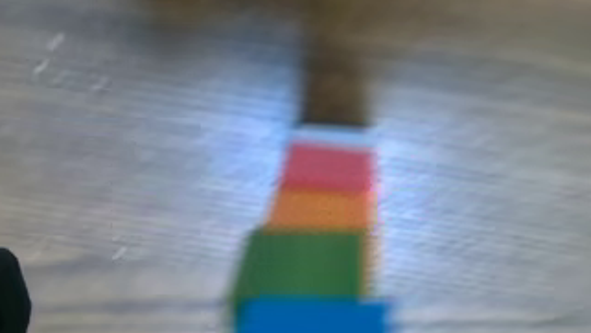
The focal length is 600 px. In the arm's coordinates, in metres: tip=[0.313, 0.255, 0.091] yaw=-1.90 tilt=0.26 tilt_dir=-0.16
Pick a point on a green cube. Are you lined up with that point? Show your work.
Green cube: pixel (301, 264)
Going straight down, the gripper lands at: (332, 145)
Offset right in the image: about -0.003 m
Offset up in the image: about -0.009 m
Image right, in the arm's axes = (cos(yaw), sin(yaw)) = (cos(-1.90), sin(-1.90)) = (-0.323, -0.946)
Image up, in the arm's axes = (-sin(yaw), cos(yaw)) = (0.946, -0.323)
Move = offset right * image right + offset up * image up = -0.003 * (-0.323, -0.946) + (-0.009) * (0.946, -0.323) = (-0.008, 0.006) m
Goal = tip + move = (0.313, 0.255) + (-0.008, 0.006) = (0.305, 0.261) m
Distance to move = sqrt((-0.008)^2 + 0.006^2) = 0.010 m
Lined up (within 0.02 m)? 0.010 < 0.02, so yes
